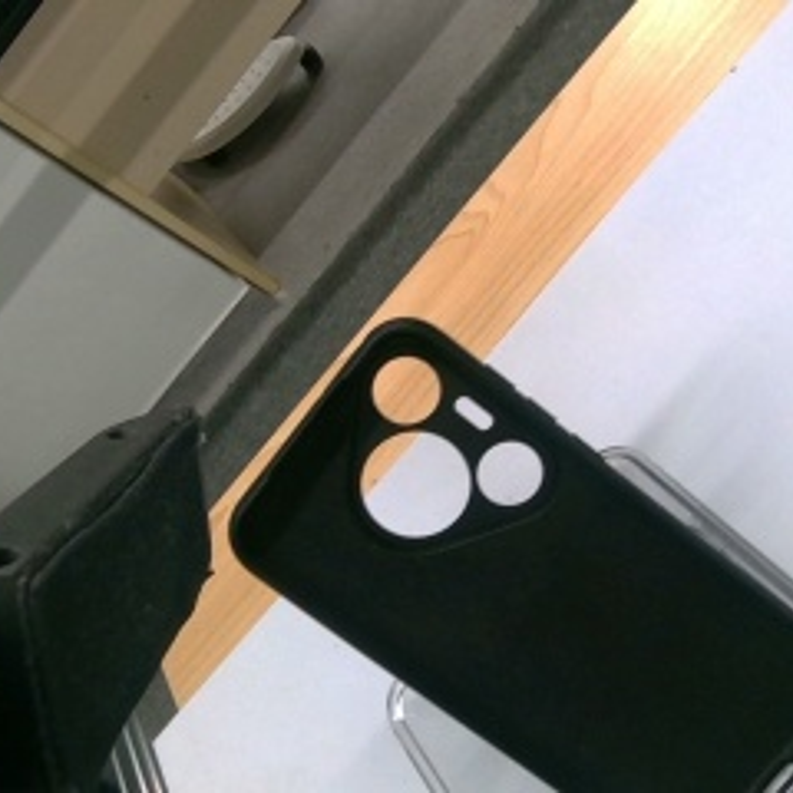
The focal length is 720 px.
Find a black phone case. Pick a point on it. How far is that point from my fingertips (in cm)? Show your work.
Where the fingertips would meet: at (502, 443), depth ~ 11.4 cm
Black phone case: at (563, 619), depth ~ 19.4 cm
Ahead = object depth - fingertip depth = 19.4 - 11.4 = 8.0 cm
Right of the fingertips ~ 2.3 cm
Down from the fingertips ~ 5.3 cm
Distance = sqrt(ahead**2 + right**2 + down**2) = sqrt(8.0**2 + 2.3**2 + 5.3**2) = 9.9 cm
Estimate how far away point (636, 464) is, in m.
0.264
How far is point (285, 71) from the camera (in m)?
1.630
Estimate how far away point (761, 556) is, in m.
0.230
